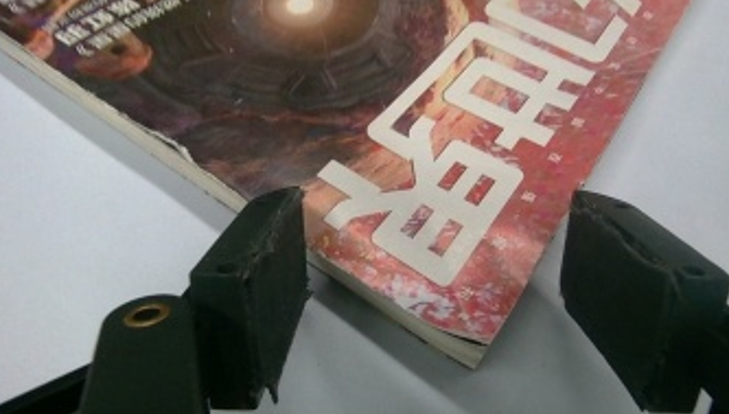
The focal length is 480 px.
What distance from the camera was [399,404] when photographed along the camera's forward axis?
0.10m

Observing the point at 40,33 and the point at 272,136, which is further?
the point at 40,33

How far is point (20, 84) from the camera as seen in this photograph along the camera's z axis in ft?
0.49

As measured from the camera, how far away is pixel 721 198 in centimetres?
11.8

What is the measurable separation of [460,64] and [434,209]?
1.99 inches

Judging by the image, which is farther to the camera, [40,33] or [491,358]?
[40,33]

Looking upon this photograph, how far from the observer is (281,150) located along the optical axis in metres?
0.11

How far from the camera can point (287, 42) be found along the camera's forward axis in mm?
138

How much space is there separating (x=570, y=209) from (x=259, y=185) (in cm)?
6.4

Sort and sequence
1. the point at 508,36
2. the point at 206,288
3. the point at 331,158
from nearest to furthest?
the point at 206,288
the point at 331,158
the point at 508,36

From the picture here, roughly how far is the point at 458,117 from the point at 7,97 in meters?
0.13

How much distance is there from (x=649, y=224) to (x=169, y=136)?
113 millimetres

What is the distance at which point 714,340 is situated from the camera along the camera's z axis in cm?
6.1

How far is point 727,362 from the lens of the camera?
0.06 metres

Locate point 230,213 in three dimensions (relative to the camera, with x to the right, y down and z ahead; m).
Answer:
(-0.032, 0.002, 0.117)

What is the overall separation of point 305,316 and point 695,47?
147 mm

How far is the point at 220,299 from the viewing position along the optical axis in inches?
2.62

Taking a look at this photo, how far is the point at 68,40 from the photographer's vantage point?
140 mm

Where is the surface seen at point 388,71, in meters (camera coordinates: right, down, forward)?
(0.007, -0.037, 0.128)

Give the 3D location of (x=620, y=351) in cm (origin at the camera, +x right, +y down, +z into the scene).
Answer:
(4.1, 2.3, 7.4)

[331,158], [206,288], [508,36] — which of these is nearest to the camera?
[206,288]

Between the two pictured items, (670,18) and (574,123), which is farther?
(670,18)
